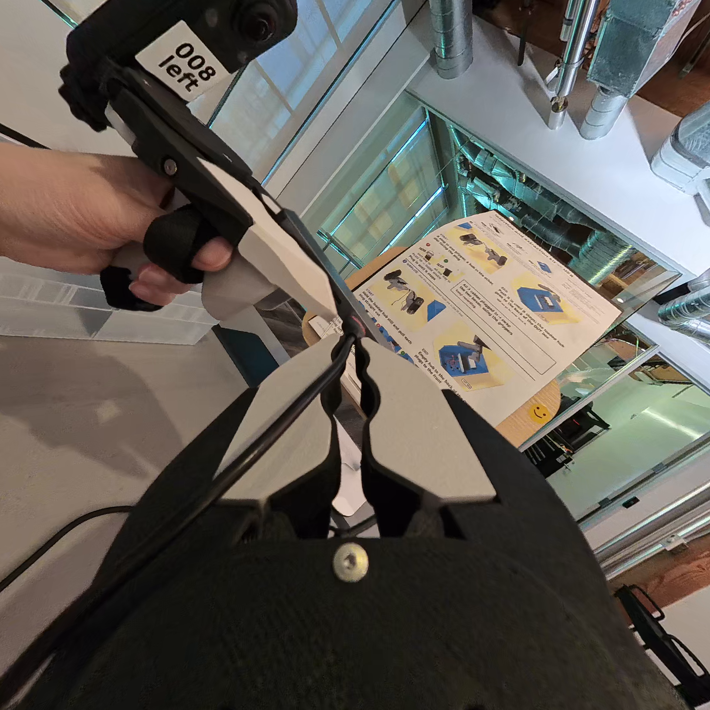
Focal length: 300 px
Query: What distance separates the point at (325, 284) from the point at (329, 161)? In inches, please.
Result: approx. 139.1in
Query: For this image, determine the depth of the plug at (357, 324). In inches, please.
Result: approx. 5.8in
Query: distance from the point at (277, 283) to the plug at (357, 324)? In inches, please.
Result: approx. 1.7in
Query: please estimate depth for the point at (330, 445)
In inches, please.
Result: approx. 3.0in
